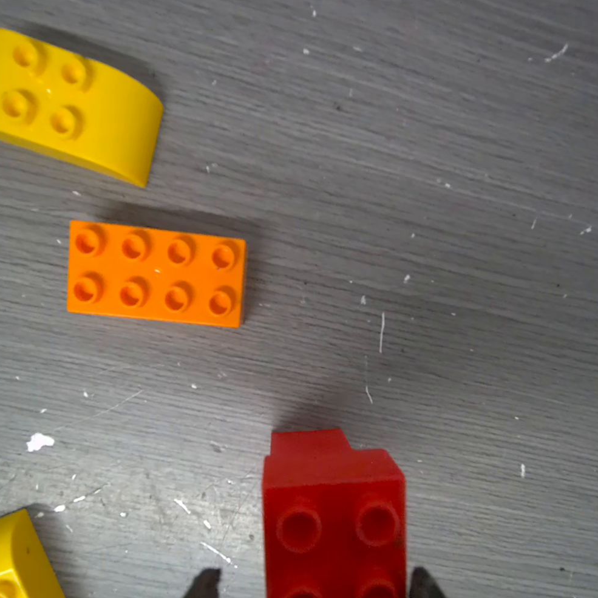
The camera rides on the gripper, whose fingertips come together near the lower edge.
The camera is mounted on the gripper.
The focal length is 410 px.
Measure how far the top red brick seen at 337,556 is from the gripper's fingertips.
Approx. 1.3 cm.
